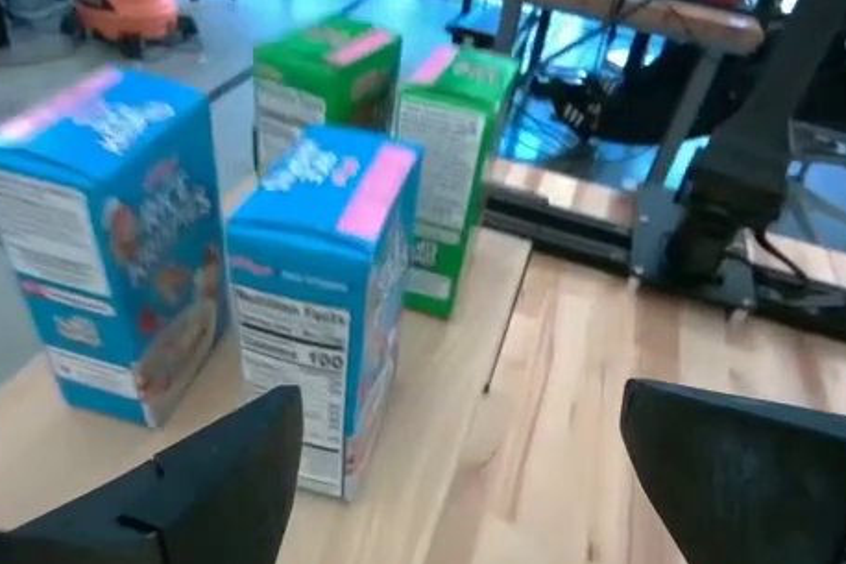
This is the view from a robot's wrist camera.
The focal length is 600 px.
Should someone behind the camera, looking the same way, grab the orange shop vacuum with their right or left hand to avoid reaching across their body?
A) left B) right
A
After flipping this image so top swaps with bottom, is the box seen at (95, 165) on the right or left?
A) left B) right
A
If the orange shop vacuum swapped spots with whatever lies at the centre of the frame, would the orange shop vacuum head right or left?
A) right B) left
A
